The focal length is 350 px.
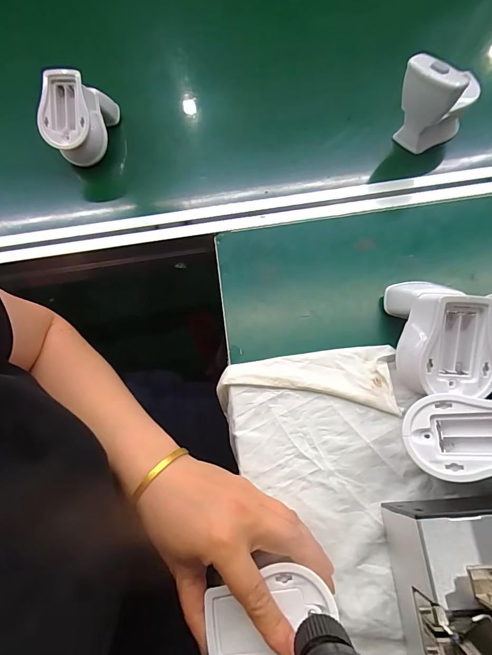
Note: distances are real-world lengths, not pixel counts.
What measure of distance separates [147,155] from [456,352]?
0.862 meters

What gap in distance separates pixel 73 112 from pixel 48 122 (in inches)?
1.36

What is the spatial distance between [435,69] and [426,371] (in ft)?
1.088

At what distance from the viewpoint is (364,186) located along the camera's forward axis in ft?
1.387

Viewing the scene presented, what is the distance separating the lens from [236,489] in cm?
26.0

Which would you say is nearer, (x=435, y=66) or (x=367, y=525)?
(x=367, y=525)

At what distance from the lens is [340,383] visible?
33.6cm

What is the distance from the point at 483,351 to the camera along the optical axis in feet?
0.921

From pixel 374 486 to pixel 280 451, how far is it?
0.086 m

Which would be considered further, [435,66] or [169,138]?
[169,138]

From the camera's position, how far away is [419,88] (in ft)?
1.272

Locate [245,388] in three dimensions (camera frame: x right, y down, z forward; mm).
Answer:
(-1, 61, 342)

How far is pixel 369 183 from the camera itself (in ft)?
1.408

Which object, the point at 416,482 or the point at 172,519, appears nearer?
the point at 172,519

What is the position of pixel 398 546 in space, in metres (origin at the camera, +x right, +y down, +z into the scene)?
(0.122, 0.176, 0.278)

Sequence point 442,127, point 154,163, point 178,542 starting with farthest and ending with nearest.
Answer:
point 154,163
point 442,127
point 178,542

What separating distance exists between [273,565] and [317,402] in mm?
140

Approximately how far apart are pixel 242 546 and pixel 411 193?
1.349 ft

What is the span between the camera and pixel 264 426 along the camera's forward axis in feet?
1.079

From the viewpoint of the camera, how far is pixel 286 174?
0.969 metres

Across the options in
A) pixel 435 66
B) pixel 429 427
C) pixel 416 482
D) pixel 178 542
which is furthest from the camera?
pixel 435 66

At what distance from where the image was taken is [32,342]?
0.314 metres

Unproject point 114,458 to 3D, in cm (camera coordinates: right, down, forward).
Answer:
(-10.4, 10.4, 27.4)
